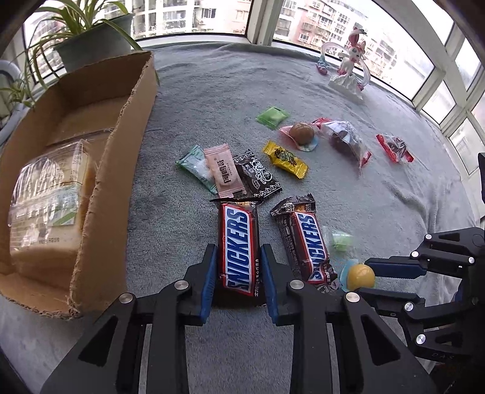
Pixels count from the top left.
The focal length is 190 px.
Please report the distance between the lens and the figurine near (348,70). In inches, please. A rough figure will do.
about 13 in
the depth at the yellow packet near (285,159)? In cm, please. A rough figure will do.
about 17 cm
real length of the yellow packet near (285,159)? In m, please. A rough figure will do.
about 0.05 m
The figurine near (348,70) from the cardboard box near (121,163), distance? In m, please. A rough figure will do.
about 0.54 m
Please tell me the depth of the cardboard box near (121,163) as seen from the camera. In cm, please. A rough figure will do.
about 10 cm
